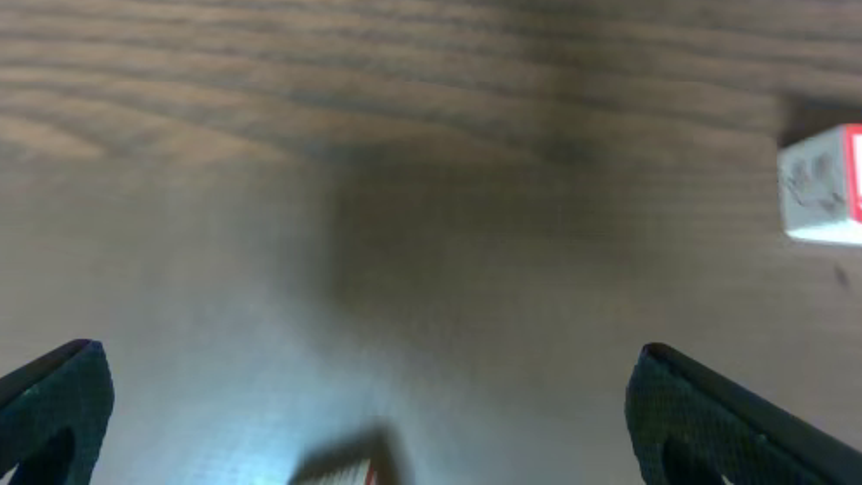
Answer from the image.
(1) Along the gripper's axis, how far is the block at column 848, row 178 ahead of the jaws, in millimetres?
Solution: 71 millimetres
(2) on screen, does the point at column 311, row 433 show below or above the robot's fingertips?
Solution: Below
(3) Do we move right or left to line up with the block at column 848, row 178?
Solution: Right
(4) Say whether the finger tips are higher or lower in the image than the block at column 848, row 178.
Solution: Lower
